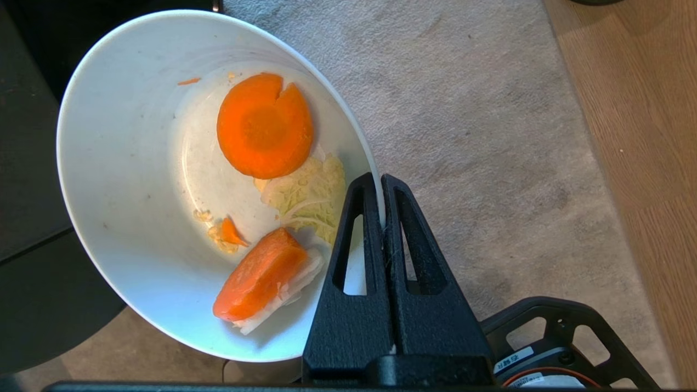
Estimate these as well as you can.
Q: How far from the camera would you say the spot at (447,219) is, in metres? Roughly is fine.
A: Around 0.77 metres
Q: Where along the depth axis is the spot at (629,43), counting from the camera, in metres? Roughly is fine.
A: Around 0.67 metres
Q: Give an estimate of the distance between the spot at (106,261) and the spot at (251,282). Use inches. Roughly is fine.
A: Around 2 inches
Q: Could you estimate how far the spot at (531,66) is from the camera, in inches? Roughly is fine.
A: Around 27 inches
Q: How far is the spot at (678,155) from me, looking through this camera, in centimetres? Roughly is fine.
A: Around 69 centimetres
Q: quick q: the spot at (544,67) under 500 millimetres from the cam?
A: No
